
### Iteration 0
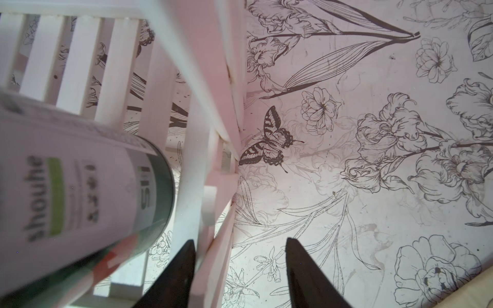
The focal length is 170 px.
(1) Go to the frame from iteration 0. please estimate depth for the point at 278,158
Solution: 0.239 m
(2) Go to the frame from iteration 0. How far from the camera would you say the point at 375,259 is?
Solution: 0.217 m

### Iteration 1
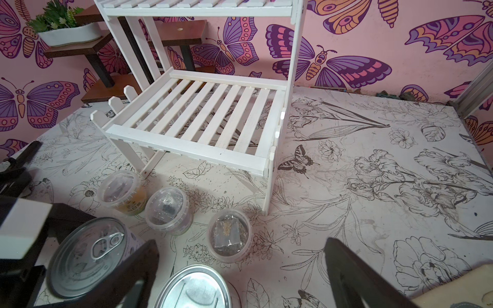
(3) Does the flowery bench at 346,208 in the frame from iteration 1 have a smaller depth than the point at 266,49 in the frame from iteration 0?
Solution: no
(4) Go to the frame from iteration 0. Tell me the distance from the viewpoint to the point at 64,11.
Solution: 0.129 m
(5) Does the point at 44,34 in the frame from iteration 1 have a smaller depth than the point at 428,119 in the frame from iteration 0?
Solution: no
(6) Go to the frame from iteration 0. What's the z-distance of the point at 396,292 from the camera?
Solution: 0.211 m
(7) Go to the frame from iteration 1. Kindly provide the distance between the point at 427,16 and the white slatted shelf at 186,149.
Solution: 0.612 m
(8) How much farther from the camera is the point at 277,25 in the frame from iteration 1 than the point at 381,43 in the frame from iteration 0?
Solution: 0.270 m
